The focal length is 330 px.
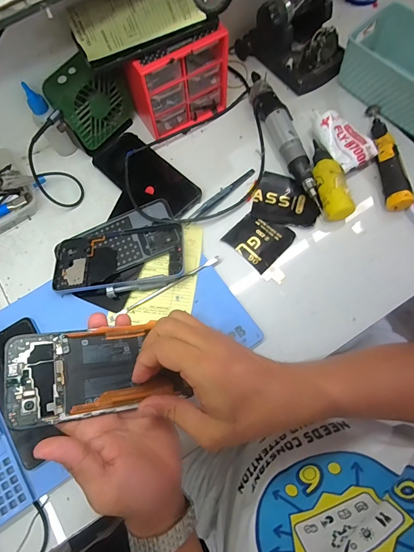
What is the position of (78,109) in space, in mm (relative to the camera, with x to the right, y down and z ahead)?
(-169, -218, 430)

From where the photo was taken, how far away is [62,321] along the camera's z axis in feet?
1.36

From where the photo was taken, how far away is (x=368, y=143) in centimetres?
46.3

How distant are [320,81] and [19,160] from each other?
0.47 metres

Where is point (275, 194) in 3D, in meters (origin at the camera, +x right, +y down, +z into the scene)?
(0.096, -0.115, 0.468)

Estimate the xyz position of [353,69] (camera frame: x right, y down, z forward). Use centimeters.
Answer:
(21.6, -30.6, 49.6)

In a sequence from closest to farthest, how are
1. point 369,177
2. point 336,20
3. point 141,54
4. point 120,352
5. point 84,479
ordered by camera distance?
point 84,479, point 120,352, point 141,54, point 369,177, point 336,20

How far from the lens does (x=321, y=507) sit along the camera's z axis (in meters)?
0.29

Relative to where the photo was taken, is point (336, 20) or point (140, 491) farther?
point (336, 20)

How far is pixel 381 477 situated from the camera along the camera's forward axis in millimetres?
297

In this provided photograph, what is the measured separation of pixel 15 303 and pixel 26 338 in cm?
17.2

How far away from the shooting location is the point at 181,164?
493 mm

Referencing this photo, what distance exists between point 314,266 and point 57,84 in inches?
15.71

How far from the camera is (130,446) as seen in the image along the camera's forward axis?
0.911 ft

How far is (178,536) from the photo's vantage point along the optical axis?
0.29 meters

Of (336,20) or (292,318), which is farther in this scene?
(336,20)

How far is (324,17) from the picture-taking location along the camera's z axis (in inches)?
20.14

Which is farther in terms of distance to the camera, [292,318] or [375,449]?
[292,318]

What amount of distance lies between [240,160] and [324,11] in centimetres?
26.1

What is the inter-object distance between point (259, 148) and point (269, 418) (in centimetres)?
38.2

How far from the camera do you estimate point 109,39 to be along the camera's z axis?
39.1cm

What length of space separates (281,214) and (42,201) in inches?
13.60

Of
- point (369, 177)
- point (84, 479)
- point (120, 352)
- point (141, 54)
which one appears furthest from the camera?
point (369, 177)
